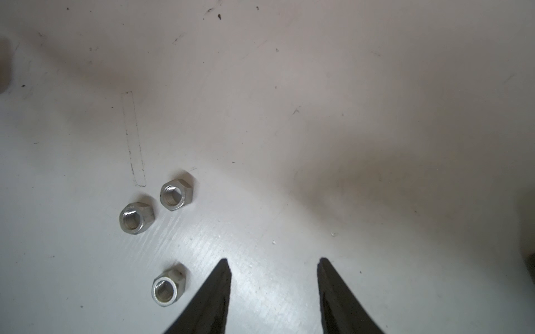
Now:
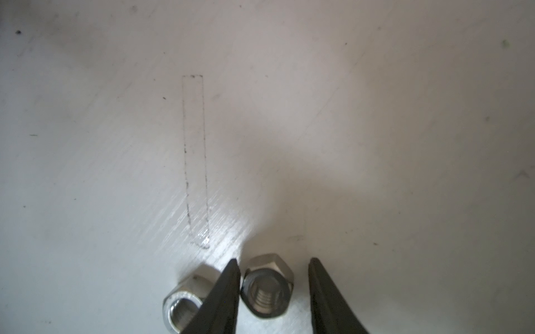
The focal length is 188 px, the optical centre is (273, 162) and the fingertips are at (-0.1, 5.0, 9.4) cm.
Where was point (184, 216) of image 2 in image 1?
[130, 171]
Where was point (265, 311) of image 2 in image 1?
[173, 203]
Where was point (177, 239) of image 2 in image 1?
[127, 184]
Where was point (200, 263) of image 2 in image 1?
[142, 195]
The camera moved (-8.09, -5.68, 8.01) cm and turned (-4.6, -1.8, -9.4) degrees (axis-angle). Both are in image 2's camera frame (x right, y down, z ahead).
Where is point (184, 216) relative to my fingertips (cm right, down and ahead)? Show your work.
In image 1: (130, 171)
Lens distortion: small
With the camera's turn undone = (130, 171) rotated by (4.6, 1.8, 9.4) degrees = (140, 133)
Parallax in y = 133 - 216 = -83 px
Pixels from centre = 133 - 162 = -29 px
Depth = (focal length * move down - pixels from centre * move ahead) / parallax = (188 * (-5.68) - (-29) * 8.01) / (-83) = (-1067.84 - (-232.29)) / (-83) = -835.55 / (-83) = 10.1 cm
Right of the camera = (x - centre x) * depth / focal length = (184 - 273) * 10.1 / 188 = -4.8 cm
Down from the camera = (y - centre y) * depth / focal length = (216 - 162) * 10.1 / 188 = 2.9 cm
Offset = (right, down, depth) - fingertips = (-4.8, 2.9, 10.1) - (-0.1, 5.0, 9.4) = (-4.7, -2.1, 0.7) cm
Is that point where the fingertips would close? no
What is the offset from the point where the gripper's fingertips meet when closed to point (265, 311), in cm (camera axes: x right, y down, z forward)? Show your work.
In image 1: (173, 203)
Lens distortion: small
With the camera's turn undone = (173, 203) rotated by (4.6, 1.8, 9.4) degrees = (177, 171)
Parallax in y = 171 - 311 = -140 px
Pixels from centre = 171 - 162 = 9 px
Depth = (focal length * move down - pixels from centre * move ahead) / parallax = (188 * (-5.68) - 9 * 8.01) / (-140) = (-1067.84 - 72.09) / (-140) = -1139.93 / (-140) = 8.1 cm
Right of the camera ~ -0.4 cm
Down from the camera ~ 6.1 cm
Offset = (right, down, depth) - fingertips = (-0.4, 6.1, 8.1) - (-0.1, 5.0, 9.4) = (-0.3, 1.1, -1.3) cm
Is that point where the fingertips would close? yes
